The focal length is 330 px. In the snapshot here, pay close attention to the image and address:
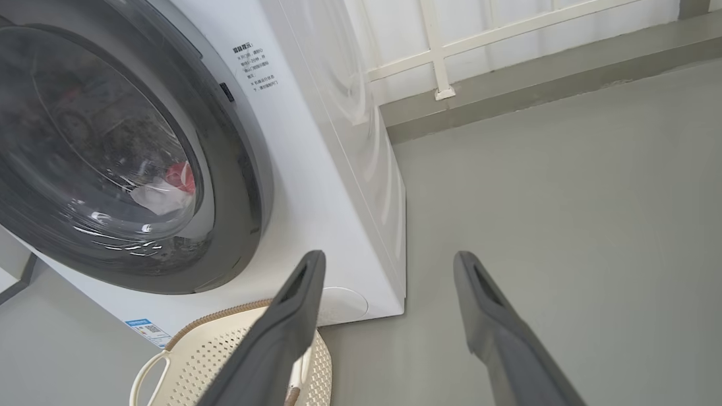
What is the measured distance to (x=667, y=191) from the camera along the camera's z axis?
65.2cm

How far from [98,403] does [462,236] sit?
3.229 feet

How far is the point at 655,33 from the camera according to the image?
3.763 feet

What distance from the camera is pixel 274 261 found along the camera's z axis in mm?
552

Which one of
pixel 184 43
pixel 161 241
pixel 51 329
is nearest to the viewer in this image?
pixel 184 43

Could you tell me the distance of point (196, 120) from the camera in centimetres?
37.0

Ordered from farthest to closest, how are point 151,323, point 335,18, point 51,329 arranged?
point 51,329 > point 151,323 > point 335,18

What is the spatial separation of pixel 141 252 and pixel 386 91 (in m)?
1.194

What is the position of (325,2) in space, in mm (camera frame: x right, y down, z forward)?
(-59, -337, 581)

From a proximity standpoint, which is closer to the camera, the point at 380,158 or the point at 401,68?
the point at 380,158

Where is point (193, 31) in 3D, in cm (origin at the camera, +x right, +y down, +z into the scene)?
(-17.4, -17.8, 35.9)

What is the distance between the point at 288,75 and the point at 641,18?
155.8 centimetres

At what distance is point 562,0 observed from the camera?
1.148 meters

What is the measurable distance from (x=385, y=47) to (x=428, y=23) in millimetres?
200

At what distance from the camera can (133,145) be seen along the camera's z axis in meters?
0.574

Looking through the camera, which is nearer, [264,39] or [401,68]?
[264,39]

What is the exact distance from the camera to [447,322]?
1.960ft

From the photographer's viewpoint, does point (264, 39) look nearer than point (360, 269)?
Yes

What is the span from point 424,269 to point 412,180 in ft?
1.348

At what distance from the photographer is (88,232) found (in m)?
0.542

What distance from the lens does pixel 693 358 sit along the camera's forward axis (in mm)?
398

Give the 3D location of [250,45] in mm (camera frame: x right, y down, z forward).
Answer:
(-115, -165, 362)

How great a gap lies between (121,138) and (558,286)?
81.2 cm
